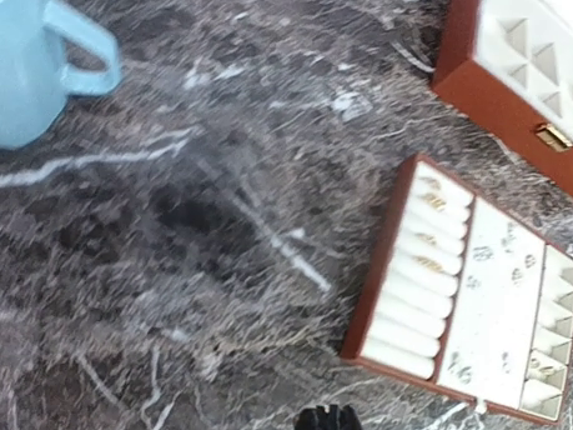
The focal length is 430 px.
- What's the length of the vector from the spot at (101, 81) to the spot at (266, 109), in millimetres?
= 115
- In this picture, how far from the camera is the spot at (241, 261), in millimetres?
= 260
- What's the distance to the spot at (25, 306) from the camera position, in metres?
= 0.210
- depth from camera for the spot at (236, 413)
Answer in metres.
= 0.234
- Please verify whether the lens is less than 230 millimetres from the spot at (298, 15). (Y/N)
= N.
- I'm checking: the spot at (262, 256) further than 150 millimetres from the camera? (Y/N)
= Y.
